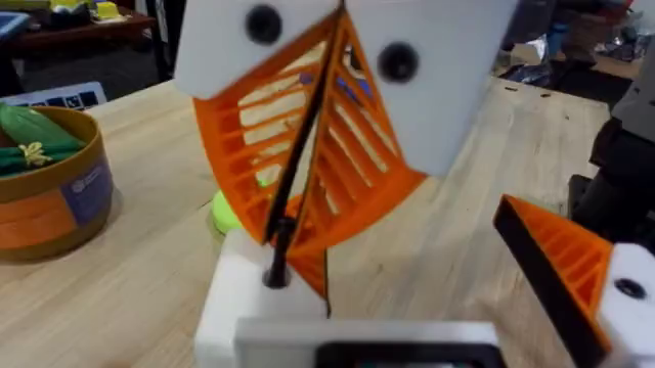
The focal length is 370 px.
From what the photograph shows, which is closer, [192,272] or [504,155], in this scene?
[192,272]

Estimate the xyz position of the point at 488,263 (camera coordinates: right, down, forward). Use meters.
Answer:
(0.174, 0.080, 0.396)

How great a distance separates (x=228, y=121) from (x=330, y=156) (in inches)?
1.76

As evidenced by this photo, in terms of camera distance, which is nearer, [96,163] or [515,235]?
[515,235]

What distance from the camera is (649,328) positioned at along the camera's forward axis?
0.13 metres

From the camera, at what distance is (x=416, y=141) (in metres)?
0.13

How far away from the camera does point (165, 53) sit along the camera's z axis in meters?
2.85

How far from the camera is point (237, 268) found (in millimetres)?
166

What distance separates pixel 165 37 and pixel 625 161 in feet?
9.88

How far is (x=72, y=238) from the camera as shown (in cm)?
35.3

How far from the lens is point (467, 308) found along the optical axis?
1.140 feet

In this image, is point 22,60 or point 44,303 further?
point 22,60

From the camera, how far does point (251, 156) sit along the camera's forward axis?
6.31 inches

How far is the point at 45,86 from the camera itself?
269.0 cm

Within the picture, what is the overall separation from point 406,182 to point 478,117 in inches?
24.93

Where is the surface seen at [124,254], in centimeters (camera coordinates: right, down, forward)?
(-19.6, 6.5, 36.5)

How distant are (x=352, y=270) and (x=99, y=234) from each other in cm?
26.2
